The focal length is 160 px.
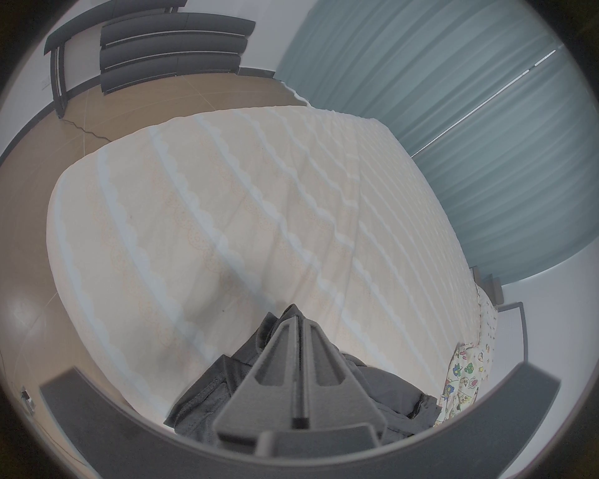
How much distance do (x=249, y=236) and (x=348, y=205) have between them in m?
0.188

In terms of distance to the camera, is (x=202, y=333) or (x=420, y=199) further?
(x=420, y=199)

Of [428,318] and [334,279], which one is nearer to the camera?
[334,279]

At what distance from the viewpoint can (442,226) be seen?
679 mm

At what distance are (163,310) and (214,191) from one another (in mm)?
136

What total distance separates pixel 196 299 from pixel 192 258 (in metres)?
0.039

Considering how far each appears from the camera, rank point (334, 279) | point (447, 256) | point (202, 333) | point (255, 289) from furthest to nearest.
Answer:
point (447, 256)
point (334, 279)
point (255, 289)
point (202, 333)

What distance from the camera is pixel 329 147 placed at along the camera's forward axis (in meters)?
0.336

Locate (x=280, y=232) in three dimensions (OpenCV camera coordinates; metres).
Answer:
(-0.022, -0.009, 0.198)

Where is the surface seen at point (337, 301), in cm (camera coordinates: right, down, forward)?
(5.1, 8.1, 20.1)

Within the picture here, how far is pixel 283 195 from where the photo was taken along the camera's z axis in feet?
0.724

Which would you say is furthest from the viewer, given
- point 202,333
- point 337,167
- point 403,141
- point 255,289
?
point 403,141

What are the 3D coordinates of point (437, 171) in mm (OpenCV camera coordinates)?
(1144, -560, 1009)

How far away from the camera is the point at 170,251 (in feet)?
0.423

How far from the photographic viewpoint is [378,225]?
0.316 m

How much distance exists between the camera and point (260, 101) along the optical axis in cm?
103.3

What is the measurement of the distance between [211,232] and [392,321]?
30.9 cm

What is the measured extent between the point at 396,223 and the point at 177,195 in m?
0.433

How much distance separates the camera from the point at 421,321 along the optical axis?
294mm

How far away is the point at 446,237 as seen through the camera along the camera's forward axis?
65.9 cm

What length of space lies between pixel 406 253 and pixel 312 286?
0.946 ft

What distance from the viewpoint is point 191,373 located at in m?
0.100

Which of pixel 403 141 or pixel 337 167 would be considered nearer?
pixel 337 167
